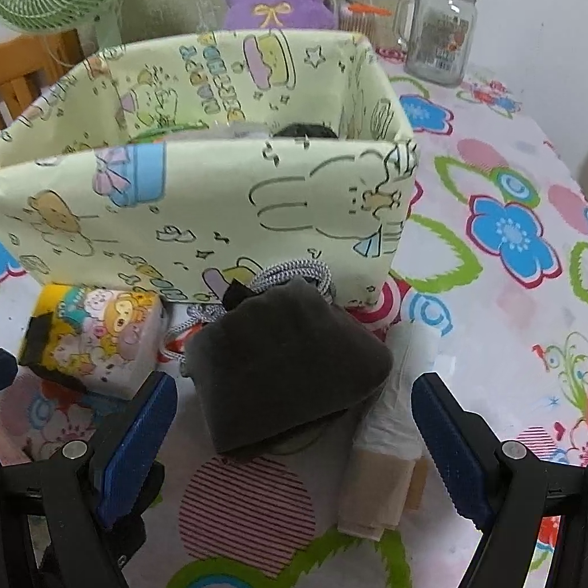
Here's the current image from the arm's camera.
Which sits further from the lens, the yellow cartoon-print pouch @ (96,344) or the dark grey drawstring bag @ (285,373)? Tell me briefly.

The yellow cartoon-print pouch.

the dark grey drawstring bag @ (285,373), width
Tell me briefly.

The dark grey drawstring bag @ (285,373): about 6.5 centimetres.

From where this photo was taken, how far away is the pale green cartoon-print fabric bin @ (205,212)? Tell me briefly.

It's about 12.1 centimetres away.

